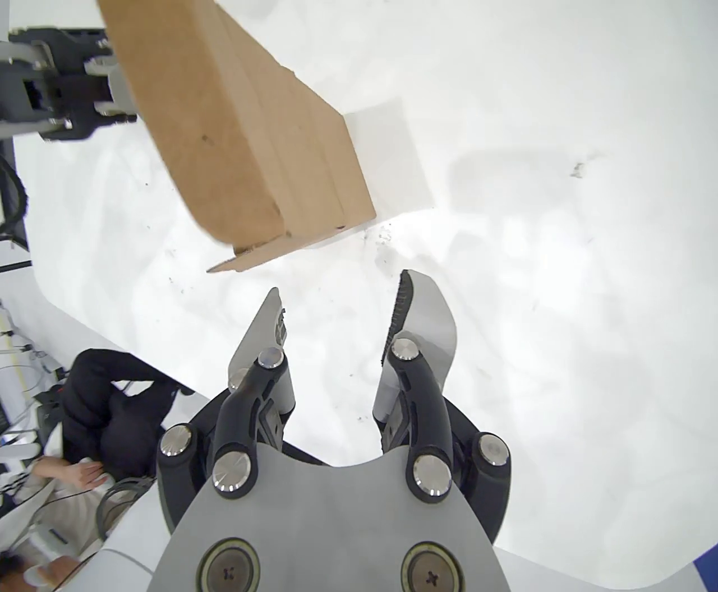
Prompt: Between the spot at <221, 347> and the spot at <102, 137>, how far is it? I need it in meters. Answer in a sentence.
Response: The straight-line distance between the spot at <102, 137> and the spot at <221, 347> is 0.281 m.

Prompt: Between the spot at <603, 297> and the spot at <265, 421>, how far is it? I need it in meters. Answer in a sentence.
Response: The straight-line distance between the spot at <265, 421> and the spot at <603, 297> is 0.227 m.

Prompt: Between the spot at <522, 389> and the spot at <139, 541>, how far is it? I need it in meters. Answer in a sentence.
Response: The straight-line distance between the spot at <139, 541> and the spot at <522, 389> is 0.470 m.

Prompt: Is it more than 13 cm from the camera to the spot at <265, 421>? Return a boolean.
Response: False

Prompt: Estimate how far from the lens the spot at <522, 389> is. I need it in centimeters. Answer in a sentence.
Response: Along the camera's viewing axis, the spot at <522, 389> is 21.0 cm out.

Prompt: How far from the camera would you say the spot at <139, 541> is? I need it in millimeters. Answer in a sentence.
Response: The spot at <139, 541> appears at a camera distance of 311 mm.

